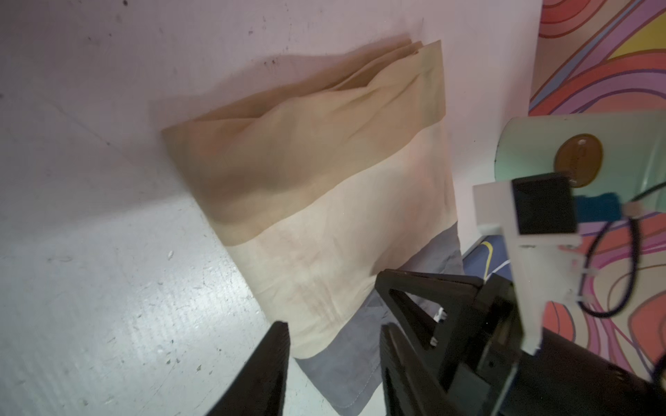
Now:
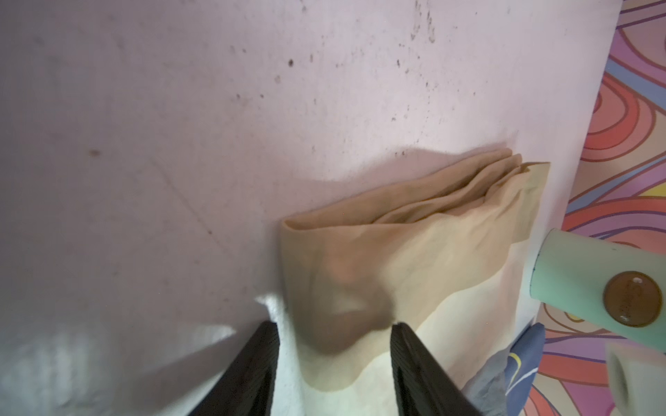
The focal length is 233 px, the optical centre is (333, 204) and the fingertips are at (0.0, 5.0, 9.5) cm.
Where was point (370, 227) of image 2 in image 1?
[228, 121]
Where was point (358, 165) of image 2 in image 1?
[226, 78]
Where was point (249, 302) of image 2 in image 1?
[162, 194]
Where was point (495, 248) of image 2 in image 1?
[389, 131]
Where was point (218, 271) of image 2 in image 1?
[126, 171]
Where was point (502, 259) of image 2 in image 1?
[402, 141]
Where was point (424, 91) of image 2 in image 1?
[277, 1]
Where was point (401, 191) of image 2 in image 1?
[275, 93]
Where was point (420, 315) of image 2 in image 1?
[309, 189]
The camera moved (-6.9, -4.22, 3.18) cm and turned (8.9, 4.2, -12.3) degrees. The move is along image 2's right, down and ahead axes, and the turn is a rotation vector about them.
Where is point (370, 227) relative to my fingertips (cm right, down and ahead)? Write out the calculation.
In image 1: (228, 121)
Lens distortion: small
Corrected for the turn = (228, 121) rotated by (-8.9, -4.2, 12.3) degrees = (229, 136)
Disparity in x = 229 − 370 = -141 px
Pixels from centre = 229 − 333 = -104 px
Depth = (focal length × move right − pixels from centre × move ahead) / disparity = (233 × (-6.9) − (-104) × 3.18) / (-141) = (-1607.7 − (-330.72)) / (-141) = -1276.98 / (-141) = 9.1 cm
Right of the camera = (x − centre x) × depth / focal length = (370 − 333) × 9.1 / 233 = 1.4 cm
Down from the camera = (y − centre y) × depth / focal length = (227 − 204) × 9.1 / 233 = 0.9 cm
From the fingertips = (right, down, depth) − fingertips = (1.4, 0.9, 9.1) − (0.0, 5.0, 9.5) = (1.4, -4.1, -0.4) cm
If I closed now, would that point be between the fingertips? no
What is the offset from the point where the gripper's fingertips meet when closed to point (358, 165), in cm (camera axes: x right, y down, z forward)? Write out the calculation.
In image 1: (226, 78)
Lens distortion: small
Corrected for the turn = (226, 78) rotated by (-8.9, -4.2, 12.3) degrees = (238, 98)
Disparity in x = 238 − 358 = -120 px
Pixels from centre = 238 − 333 = -95 px
Depth = (focal length × move right − pixels from centre × move ahead) / disparity = (233 × (-6.9) − (-95) × 3.18) / (-120) = (-1607.7 − (-302.1)) / (-120) = -1305.6 / (-120) = 10.9 cm
Right of the camera = (x − centre x) × depth / focal length = (358 − 333) × 10.9 / 233 = 1.2 cm
Down from the camera = (y − centre y) × depth / focal length = (165 − 204) × 10.9 / 233 = -1.8 cm
From the fingertips = (right, down, depth) − fingertips = (1.2, -1.8, 10.9) − (0.0, 5.0, 9.5) = (1.2, -6.8, 1.4) cm
If I closed now, would that point be between the fingertips? no
